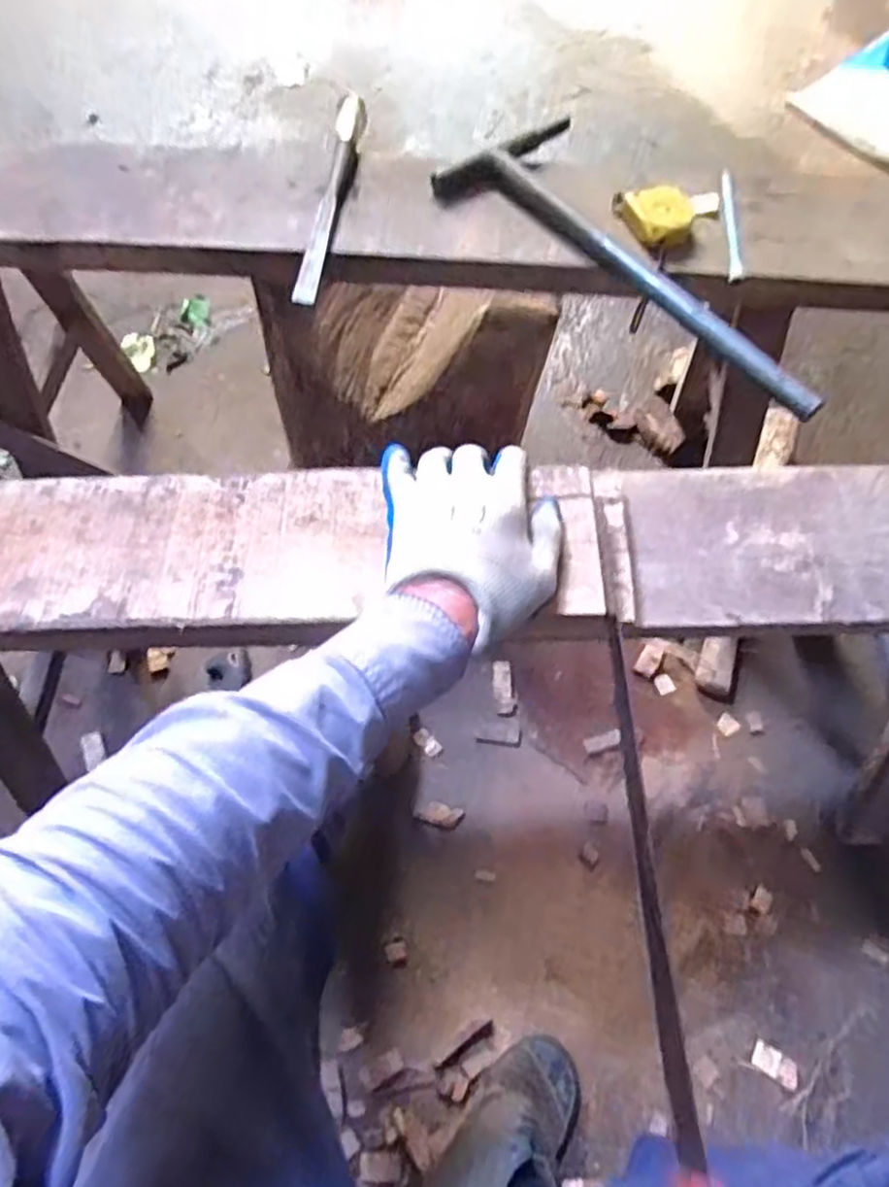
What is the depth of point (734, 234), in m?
0.635
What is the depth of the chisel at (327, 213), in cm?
64.1
